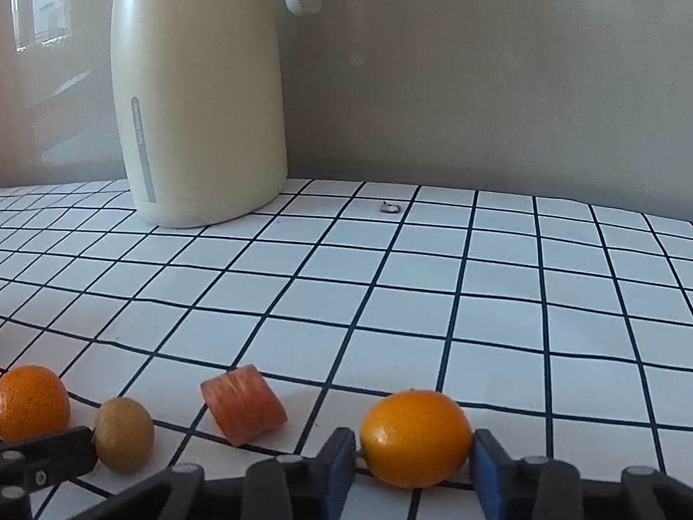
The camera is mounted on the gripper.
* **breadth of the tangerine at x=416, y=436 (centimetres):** 3
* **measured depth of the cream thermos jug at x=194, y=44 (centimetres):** 25
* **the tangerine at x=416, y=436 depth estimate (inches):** 5
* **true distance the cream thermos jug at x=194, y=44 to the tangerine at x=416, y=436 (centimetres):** 28
